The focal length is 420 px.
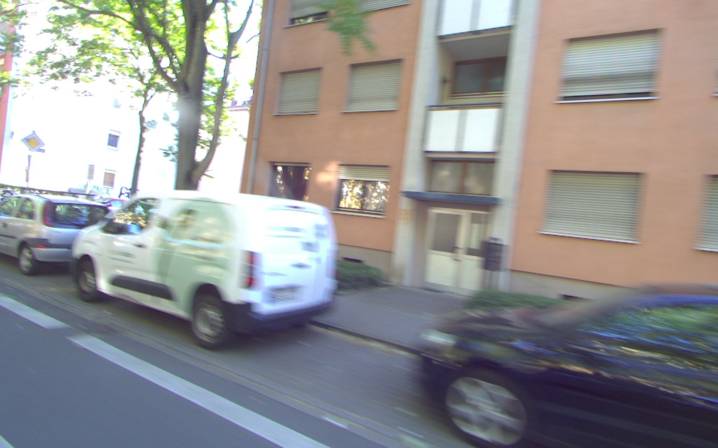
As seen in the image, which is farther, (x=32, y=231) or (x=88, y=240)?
(x=32, y=231)

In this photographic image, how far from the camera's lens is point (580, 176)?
30.2ft

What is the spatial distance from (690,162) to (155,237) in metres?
9.57

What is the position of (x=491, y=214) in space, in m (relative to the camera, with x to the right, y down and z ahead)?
(3.22, -0.23, 10.04)

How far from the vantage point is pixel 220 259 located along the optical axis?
4.75 meters

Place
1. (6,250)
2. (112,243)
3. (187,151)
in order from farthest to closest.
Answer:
(187,151) > (6,250) > (112,243)

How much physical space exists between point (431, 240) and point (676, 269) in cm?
526

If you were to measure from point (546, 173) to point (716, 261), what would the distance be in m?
3.48

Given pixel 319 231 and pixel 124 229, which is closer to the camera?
pixel 319 231

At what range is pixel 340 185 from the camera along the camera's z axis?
12.8 metres

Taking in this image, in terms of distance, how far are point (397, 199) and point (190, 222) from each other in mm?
6947

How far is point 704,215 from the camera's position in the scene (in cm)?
802

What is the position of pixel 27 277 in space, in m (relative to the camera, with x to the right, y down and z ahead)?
(-5.98, 0.93, 7.53)

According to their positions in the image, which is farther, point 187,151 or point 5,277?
point 187,151

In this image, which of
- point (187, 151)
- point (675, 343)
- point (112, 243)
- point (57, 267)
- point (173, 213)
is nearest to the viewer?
point (675, 343)

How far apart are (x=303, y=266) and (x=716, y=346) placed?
13.7 ft

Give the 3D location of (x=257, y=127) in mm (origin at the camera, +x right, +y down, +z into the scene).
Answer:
(-3437, -3154, 14236)

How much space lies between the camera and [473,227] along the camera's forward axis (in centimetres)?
1055

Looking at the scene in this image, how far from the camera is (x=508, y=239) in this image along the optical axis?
31.3ft

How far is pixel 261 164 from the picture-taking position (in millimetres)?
14161

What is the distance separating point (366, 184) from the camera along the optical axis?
479 inches

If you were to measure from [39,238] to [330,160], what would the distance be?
7.36 m

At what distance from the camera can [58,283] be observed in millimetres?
7299
